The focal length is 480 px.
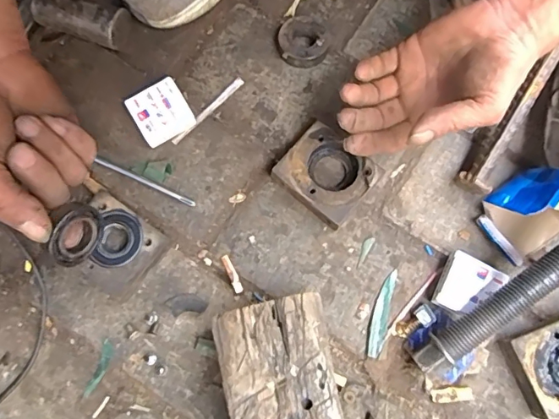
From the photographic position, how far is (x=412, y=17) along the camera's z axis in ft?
1.652

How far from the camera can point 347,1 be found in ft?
1.661

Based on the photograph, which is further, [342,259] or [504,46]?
[342,259]

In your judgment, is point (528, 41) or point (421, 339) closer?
point (528, 41)

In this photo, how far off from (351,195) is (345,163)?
0.134 feet

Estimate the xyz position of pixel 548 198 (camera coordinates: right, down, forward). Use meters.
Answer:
(0.224, -0.009, 0.404)

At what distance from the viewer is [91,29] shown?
1.509 feet

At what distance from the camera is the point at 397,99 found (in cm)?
41.8

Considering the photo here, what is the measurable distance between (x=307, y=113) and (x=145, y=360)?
10.87 inches

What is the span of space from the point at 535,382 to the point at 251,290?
0.816ft

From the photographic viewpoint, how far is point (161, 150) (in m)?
0.463

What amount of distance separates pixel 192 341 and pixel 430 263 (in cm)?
22.7

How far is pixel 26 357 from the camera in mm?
417

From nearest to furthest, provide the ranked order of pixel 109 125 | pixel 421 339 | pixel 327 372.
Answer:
pixel 327 372, pixel 421 339, pixel 109 125

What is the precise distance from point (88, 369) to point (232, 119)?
26.6cm

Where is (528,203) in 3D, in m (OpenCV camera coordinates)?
(0.211, -0.005, 0.411)

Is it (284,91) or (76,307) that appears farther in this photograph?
(284,91)

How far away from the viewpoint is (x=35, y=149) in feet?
1.013

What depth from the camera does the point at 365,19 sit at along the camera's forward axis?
1.654 feet

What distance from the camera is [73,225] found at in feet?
1.067

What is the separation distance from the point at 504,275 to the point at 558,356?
77 mm

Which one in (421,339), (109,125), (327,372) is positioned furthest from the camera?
(109,125)

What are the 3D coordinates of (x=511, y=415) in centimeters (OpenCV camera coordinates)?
(19.9, 17.7, 41.6)
